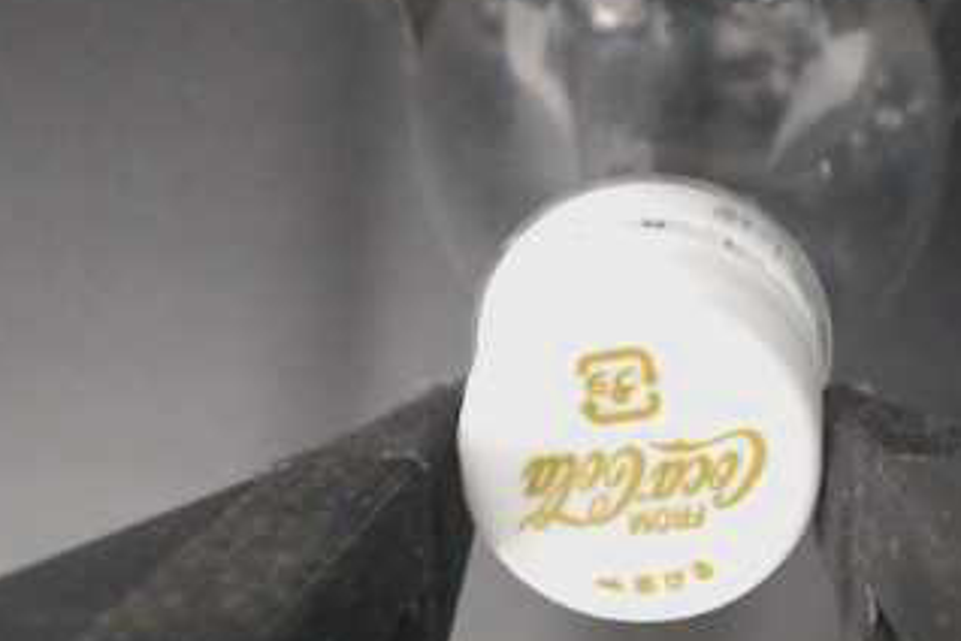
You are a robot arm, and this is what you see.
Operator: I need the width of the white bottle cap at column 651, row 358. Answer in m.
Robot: 0.030 m
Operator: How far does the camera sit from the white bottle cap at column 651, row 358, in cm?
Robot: 16.9 cm
